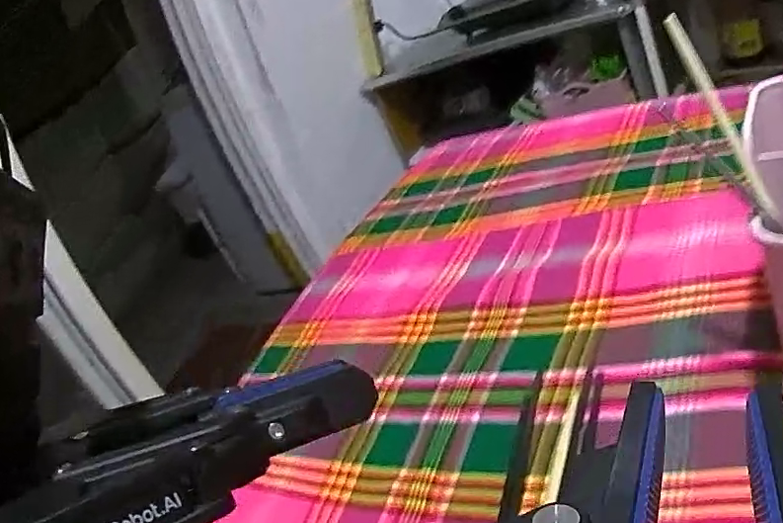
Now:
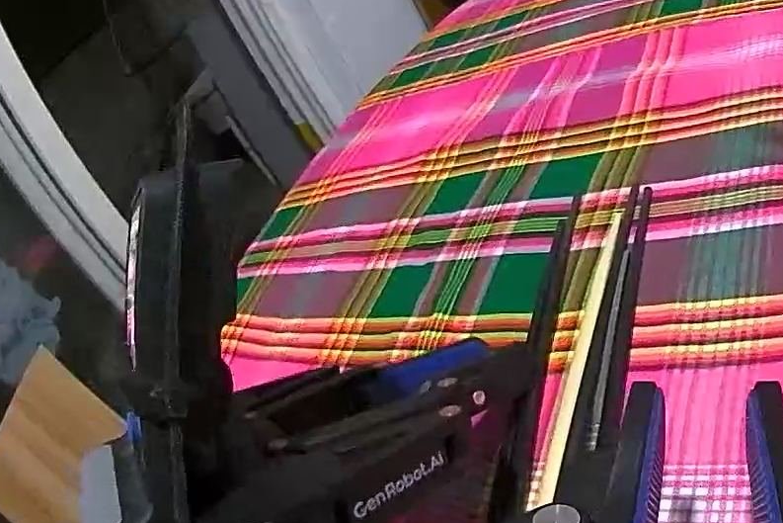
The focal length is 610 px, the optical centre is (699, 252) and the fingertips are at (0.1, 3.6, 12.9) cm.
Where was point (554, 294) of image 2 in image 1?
[522, 461]
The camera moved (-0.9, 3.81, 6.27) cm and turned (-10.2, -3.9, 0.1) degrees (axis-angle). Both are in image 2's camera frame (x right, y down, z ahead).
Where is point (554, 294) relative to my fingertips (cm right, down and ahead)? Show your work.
Match in image 1: (522, 461)
Lens distortion: too large to triangulate
Estimated depth ≈ 26.8 cm
Right of the camera = (x - centre x) × depth / focal length = (554 - 699) × 26.8 / 610 = -6.4 cm
Down from the camera = (y - centre y) × depth / focal length = (294 - 252) × 26.8 / 610 = 1.8 cm
Offset = (right, down, depth) - fingertips = (-6.4, 1.8, 26.8) - (0.1, 3.6, 12.9) = (-6.5, -1.8, 13.9) cm
Would the fingertips close on that exact spot? no
